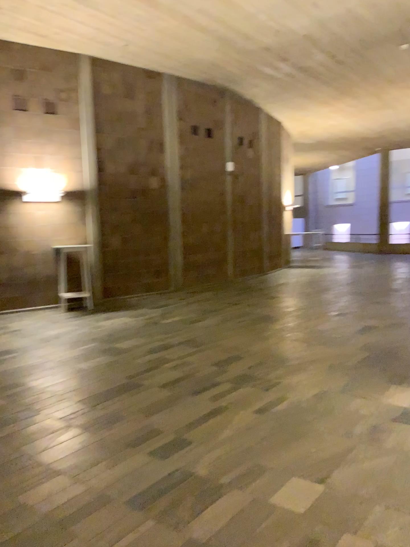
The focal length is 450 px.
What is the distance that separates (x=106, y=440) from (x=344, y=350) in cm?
285

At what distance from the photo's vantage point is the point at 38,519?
2.25 metres

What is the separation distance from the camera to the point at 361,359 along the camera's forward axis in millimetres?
4602

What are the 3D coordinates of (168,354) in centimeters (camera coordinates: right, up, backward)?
(-39, -95, -497)

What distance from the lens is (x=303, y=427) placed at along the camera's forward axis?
318cm

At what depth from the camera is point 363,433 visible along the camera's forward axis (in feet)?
10.0

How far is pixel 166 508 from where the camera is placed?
7.54ft

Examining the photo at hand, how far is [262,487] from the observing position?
8.09 feet

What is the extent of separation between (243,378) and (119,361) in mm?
1389

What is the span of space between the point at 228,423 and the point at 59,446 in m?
1.16

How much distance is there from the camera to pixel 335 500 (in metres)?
2.34

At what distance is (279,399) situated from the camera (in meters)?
3.68

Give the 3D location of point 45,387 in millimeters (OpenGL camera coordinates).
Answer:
(-1432, -1072, -4090)

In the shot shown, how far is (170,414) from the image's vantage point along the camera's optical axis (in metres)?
3.44

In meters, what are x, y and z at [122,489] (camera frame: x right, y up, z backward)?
(-0.45, -1.21, -2.48)
